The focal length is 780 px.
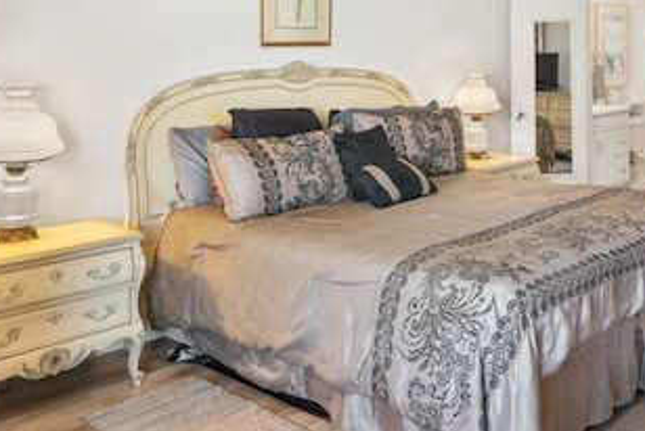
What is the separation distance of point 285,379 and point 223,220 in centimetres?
79

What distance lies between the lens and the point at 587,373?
281 cm

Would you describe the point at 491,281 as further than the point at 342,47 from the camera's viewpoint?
No

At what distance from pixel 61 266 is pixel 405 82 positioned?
2697mm

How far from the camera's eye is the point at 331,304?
117 inches

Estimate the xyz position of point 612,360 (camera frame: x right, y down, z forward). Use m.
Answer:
(1.14, 0.58, 2.96)

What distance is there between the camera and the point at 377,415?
9.52 ft

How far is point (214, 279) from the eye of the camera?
3.56m

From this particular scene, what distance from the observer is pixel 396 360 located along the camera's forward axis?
8.79 ft

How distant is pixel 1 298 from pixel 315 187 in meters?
1.39

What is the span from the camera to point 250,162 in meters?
3.68

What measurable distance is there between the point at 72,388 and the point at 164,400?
18.9 inches

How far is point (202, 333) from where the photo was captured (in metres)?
3.79

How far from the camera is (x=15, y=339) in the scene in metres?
3.33

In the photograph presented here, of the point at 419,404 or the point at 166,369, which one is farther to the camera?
the point at 166,369

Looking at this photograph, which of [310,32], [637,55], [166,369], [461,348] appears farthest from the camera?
[637,55]

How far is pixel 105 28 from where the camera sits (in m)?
3.91

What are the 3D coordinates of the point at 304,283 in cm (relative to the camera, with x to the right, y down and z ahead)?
(-6, 26, 309)

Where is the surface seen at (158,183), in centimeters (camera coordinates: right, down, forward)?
(-82, -17, 414)

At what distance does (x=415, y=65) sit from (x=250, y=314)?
2.61 m

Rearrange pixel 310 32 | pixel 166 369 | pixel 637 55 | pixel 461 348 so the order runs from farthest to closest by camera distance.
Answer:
pixel 637 55 → pixel 310 32 → pixel 166 369 → pixel 461 348

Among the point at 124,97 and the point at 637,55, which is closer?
the point at 124,97

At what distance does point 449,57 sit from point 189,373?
2.97m
